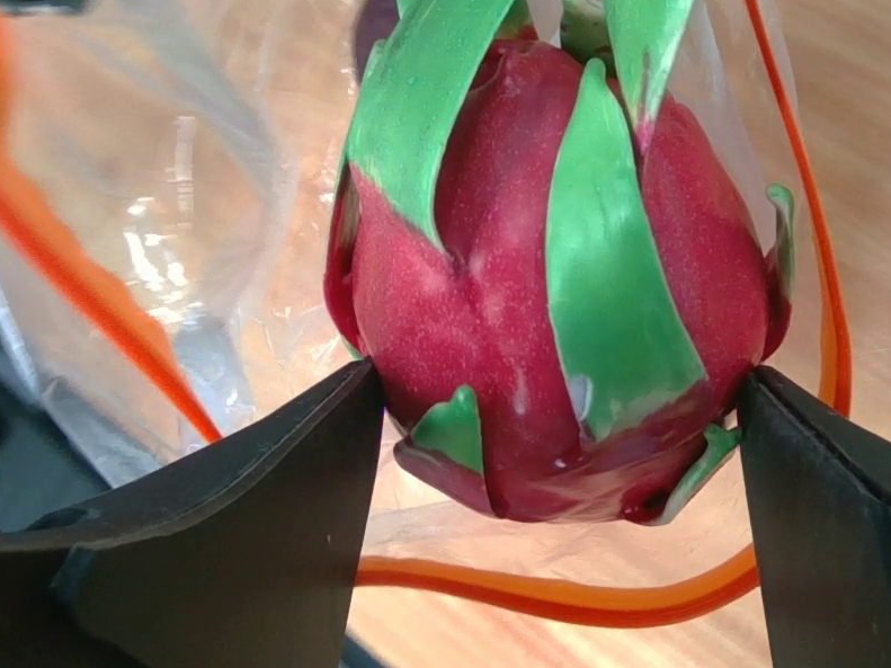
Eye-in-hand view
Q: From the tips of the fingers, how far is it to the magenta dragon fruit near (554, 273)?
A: 0.041 m
